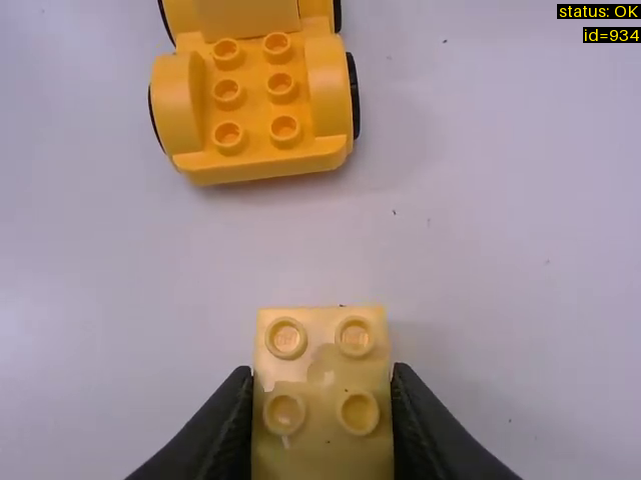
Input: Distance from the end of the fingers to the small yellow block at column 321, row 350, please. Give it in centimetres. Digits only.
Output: 1.1
